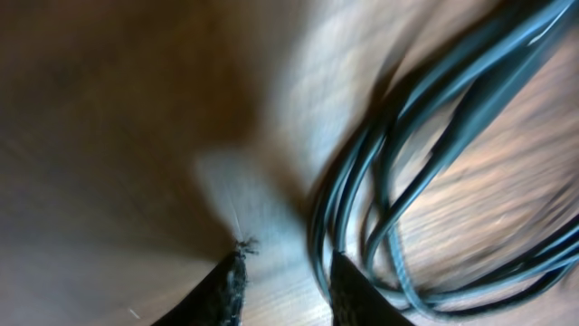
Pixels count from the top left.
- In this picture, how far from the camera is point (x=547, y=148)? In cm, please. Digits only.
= 10.5
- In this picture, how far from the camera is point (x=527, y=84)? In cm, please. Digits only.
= 8.7
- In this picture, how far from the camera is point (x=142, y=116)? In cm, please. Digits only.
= 6.7
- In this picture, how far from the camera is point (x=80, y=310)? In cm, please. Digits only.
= 9.6
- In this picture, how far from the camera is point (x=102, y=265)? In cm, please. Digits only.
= 8.8
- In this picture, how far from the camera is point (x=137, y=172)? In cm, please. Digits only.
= 7.4
